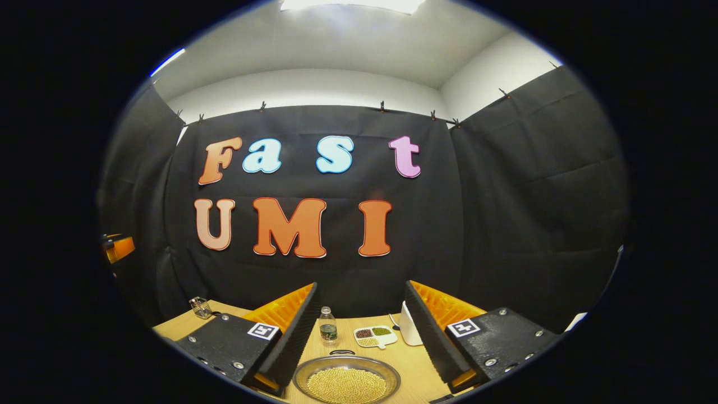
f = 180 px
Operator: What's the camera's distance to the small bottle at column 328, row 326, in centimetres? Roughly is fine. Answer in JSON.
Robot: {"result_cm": 44}
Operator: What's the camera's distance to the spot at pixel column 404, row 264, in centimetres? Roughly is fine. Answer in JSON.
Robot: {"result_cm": 87}
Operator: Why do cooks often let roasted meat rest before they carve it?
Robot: Resting helps the meat hold on to its juices, so less runs out when it is cut.
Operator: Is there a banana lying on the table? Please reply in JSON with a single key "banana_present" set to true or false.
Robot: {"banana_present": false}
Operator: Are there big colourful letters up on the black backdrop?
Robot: Yes, large letters in several colours are fixed to the backdrop.
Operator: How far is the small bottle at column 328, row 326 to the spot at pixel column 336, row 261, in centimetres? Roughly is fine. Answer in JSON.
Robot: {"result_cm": 39}
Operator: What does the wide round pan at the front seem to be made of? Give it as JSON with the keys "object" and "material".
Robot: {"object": "round pan", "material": "metal"}
